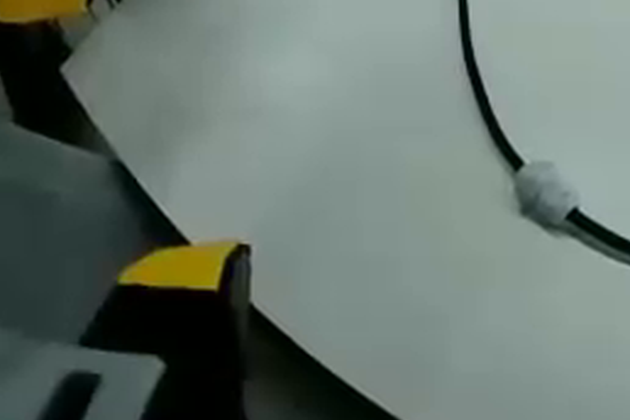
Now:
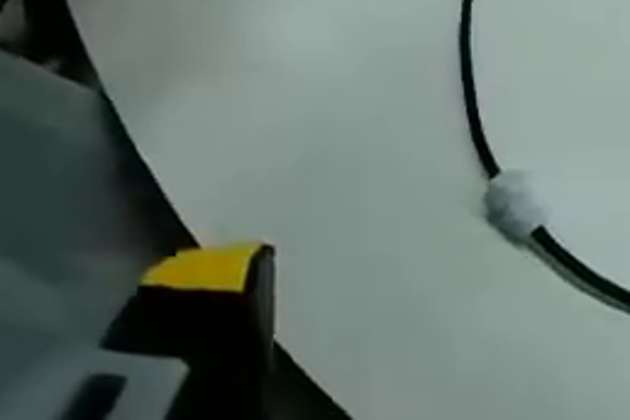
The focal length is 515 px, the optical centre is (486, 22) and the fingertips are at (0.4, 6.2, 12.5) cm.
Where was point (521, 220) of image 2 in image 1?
[554, 207]
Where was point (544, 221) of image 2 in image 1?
[576, 203]
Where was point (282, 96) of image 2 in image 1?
[295, 129]
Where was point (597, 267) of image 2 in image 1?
out of view
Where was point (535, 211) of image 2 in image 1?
[566, 195]
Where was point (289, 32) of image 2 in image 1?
[293, 67]
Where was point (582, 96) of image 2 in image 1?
[592, 83]
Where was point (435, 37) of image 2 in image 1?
[438, 50]
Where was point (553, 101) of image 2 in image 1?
[564, 92]
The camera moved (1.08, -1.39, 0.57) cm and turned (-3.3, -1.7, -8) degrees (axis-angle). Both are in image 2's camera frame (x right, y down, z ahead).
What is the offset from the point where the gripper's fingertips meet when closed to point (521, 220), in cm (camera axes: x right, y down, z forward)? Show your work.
Same point in image 1: (554, 207)
Lens distortion: small
Corrected for the turn = (554, 207) rotated by (3.3, 1.7, 8) degrees = (544, 183)
Parallax in y = 183 − 220 = -37 px
Pixels from centre = 183 − 22 = 161 px
Depth = (focal length × move down − pixels from centre × move ahead) ÷ parallax = (515 × (-1.39) − 161 × 0.57) ÷ (-37) = (-715.85 − 91.77) ÷ (-37) = -807.62 ÷ (-37) = 21.8 cm
Right of the camera ≈ 1.6 cm
Down from the camera ≈ 8.9 cm
Offset = (right, down, depth) − fingertips = (1.6, 8.9, 21.8) − (0.4, 6.2, 12.5) = (1.2, 2.7, 9.3) cm
Between the fingers? no
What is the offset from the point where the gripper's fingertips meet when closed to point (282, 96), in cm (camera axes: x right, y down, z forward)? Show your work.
Same point in image 1: (295, 129)
Lens distortion: large, but it mostly cancels out here
Corrected for the turn = (295, 129) rotated by (3.3, 1.7, 8) degrees = (303, 72)
Parallax in y = 72 − 96 = -24 px
Pixels from centre = 72 − 22 = 50 px
Depth = (focal length × move down − pixels from centre × move ahead) ÷ parallax = (515 × (-1.39) − 50 × 0.57) ÷ (-24) = (-715.85 − 28.5) ÷ (-24) = -744.35 ÷ (-24) = 31.0 cm
Right of the camera ≈ -13.1 cm
Down from the camera ≈ 4.7 cm
Offset = (right, down, depth) − fingertips = (-13.1, 4.7, 31.0) − (0.4, 6.2, 12.5) = (-13.5, -1.5, 18.5) cm
Between the fingers? no
